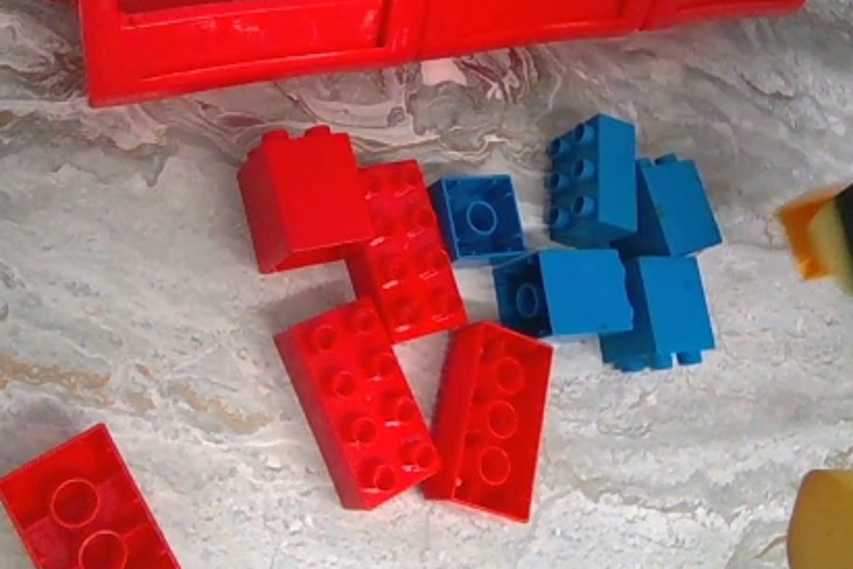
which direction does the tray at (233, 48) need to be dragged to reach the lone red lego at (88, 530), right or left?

Left.

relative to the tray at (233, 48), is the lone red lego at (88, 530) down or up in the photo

Down.

